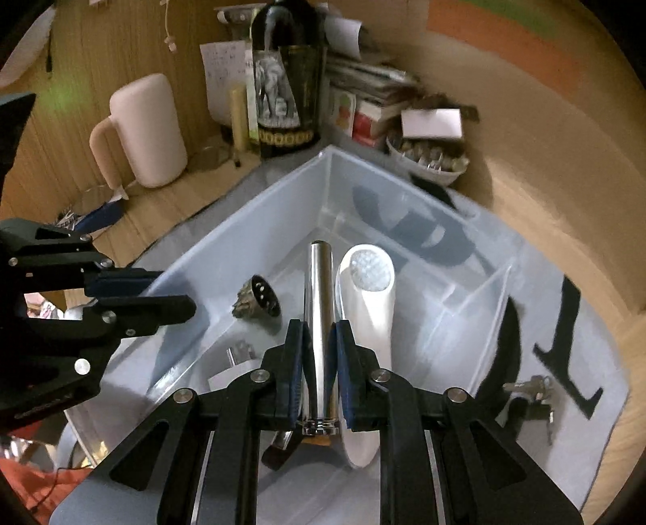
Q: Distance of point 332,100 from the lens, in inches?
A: 9.9 in, roughly.
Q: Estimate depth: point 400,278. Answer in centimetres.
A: Somewhere near 20.6 cm.
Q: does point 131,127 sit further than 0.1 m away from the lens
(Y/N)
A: Y
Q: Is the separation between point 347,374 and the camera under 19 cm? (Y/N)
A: Y
